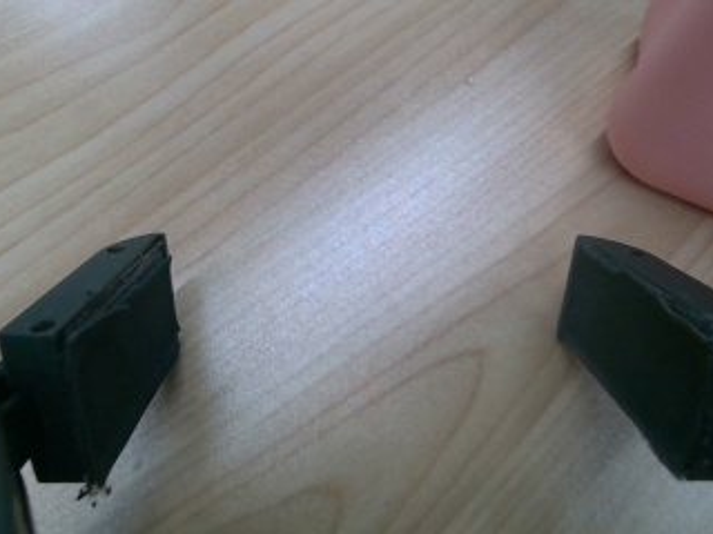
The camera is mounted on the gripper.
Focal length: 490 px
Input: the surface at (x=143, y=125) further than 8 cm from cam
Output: Yep
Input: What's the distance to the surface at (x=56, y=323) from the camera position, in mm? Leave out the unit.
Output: 60
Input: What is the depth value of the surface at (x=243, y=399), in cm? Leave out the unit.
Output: 9.6
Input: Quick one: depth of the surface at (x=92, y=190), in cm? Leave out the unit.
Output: 11.2
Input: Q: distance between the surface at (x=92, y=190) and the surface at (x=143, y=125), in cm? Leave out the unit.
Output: 2.1
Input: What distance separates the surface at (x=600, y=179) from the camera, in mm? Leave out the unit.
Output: 121
